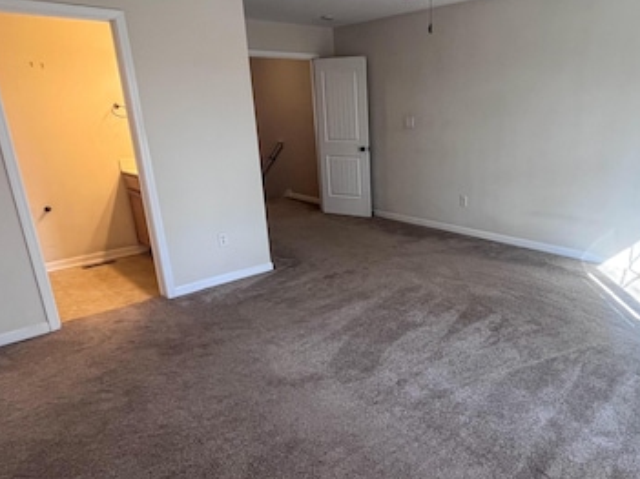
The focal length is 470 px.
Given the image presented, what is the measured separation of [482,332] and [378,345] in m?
0.69

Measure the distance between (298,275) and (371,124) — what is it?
2517mm

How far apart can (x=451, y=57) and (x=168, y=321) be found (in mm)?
3613

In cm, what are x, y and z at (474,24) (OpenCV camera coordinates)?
(152, -206, 435)

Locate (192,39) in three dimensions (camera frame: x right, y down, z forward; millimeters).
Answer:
(-875, -1461, 3698)

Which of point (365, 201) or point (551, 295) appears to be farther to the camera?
point (365, 201)

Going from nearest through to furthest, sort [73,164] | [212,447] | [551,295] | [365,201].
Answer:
[212,447], [551,295], [73,164], [365,201]

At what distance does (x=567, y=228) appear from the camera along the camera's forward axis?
4026mm

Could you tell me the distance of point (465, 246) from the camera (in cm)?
462

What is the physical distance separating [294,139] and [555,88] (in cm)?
417

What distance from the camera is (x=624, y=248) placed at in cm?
363

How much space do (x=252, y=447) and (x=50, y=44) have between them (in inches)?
159

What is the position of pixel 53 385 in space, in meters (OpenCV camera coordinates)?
(-1.43, 0.82, 2.87)

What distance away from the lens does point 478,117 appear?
4.55 metres

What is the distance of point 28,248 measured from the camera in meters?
3.41

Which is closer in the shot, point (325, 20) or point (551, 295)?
point (551, 295)

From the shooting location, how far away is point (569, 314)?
3.02 m

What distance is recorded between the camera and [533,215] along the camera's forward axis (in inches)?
169

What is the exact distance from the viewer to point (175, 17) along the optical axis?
3608 millimetres

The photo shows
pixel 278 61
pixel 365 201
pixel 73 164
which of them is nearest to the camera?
pixel 73 164

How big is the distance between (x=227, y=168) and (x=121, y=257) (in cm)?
177

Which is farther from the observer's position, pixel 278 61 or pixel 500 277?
pixel 278 61

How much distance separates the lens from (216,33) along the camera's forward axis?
3.78 m
